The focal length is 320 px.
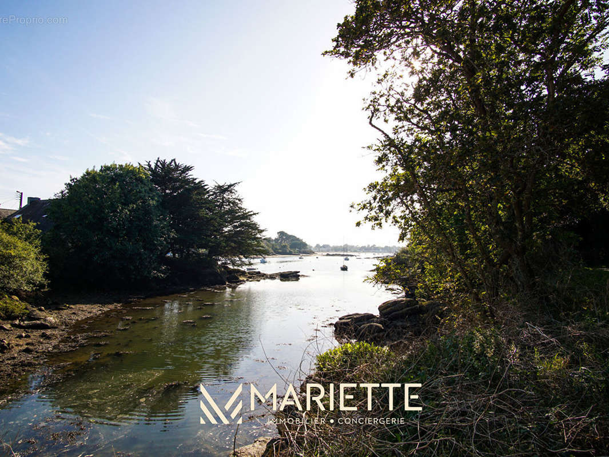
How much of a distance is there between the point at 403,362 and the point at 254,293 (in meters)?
26.7

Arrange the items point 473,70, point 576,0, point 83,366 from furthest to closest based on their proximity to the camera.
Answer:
point 83,366 → point 473,70 → point 576,0

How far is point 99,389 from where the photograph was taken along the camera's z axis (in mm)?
8690

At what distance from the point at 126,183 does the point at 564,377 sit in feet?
94.1

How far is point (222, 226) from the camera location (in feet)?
132

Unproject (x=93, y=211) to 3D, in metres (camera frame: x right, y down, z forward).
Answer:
(-14.87, -1.16, 22.75)

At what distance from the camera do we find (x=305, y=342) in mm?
14141

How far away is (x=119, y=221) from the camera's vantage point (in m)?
24.0

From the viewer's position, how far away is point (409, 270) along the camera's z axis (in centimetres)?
922

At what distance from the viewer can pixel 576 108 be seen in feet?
18.2

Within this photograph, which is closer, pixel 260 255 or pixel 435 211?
pixel 435 211

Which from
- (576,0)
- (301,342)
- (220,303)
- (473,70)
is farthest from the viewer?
(220,303)

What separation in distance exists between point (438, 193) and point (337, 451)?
5964mm

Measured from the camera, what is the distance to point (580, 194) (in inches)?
317

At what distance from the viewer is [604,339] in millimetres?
4546

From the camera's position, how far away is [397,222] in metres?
8.64

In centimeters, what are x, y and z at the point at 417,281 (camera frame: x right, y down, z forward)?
(359, 169, 998)

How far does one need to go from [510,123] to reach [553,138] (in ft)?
2.62

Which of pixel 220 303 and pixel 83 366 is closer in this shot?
pixel 83 366

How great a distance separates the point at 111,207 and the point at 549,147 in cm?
2556

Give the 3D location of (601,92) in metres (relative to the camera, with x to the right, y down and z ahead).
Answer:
(5.25, -2.40, 5.49)

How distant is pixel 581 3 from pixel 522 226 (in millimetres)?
4446

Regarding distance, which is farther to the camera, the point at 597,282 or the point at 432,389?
the point at 597,282
